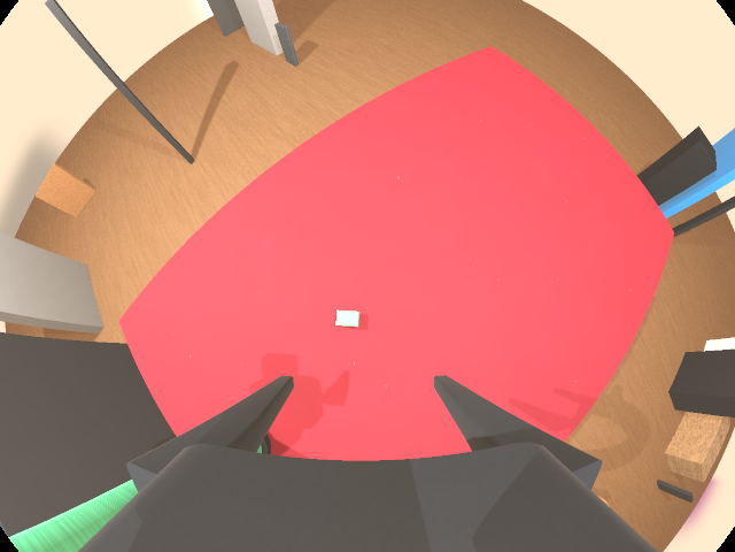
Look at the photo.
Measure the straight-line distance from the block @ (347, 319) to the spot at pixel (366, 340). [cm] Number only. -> 4.5
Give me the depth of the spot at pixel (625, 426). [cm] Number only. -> 105.3
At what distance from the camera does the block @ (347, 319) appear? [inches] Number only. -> 15.4
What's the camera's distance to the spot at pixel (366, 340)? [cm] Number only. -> 40.1
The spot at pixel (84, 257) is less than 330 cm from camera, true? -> Yes.
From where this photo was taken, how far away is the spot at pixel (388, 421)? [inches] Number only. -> 14.7
